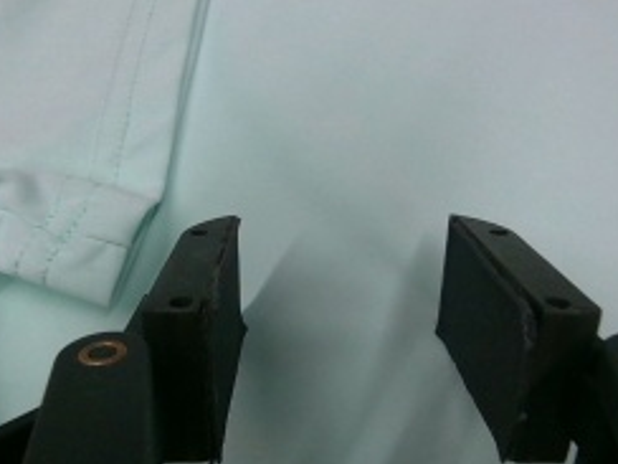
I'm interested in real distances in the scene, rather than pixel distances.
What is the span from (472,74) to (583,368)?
9.6cm

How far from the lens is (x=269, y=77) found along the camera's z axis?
145mm

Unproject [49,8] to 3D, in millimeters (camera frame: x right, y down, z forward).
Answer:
(-73, -63, 156)

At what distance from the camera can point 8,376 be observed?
11.2 centimetres

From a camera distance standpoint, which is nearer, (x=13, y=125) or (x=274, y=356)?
(x=274, y=356)

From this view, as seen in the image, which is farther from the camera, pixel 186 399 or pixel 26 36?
pixel 26 36

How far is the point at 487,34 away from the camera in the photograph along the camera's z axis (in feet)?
0.493

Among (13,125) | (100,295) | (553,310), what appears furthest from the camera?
(13,125)

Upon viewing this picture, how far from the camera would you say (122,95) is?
13.6cm

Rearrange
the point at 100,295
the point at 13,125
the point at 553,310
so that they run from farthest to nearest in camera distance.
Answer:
the point at 13,125
the point at 100,295
the point at 553,310

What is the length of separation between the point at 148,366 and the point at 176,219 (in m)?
0.060

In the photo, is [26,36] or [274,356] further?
[26,36]

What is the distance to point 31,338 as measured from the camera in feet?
0.376

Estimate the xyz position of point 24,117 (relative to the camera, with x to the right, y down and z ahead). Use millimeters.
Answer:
(-70, -28, 135)

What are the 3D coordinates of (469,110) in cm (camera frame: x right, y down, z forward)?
(4.1, -3.1, 14.2)

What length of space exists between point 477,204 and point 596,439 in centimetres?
7.4

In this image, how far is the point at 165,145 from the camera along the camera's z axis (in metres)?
0.127

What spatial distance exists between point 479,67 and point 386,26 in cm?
2.7

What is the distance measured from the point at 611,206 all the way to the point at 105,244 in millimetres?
115

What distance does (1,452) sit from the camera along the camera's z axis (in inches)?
2.42

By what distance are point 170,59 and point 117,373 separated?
101 millimetres

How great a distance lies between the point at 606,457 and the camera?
0.065 metres

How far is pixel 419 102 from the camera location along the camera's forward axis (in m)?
0.143
